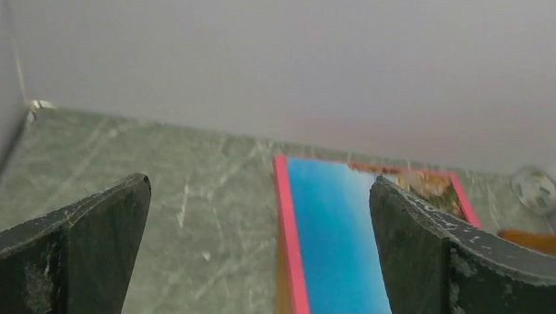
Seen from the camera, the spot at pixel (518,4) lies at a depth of 64 cm.
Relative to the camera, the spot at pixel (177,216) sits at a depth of 67 cm.
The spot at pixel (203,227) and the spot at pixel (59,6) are 42 cm apart.
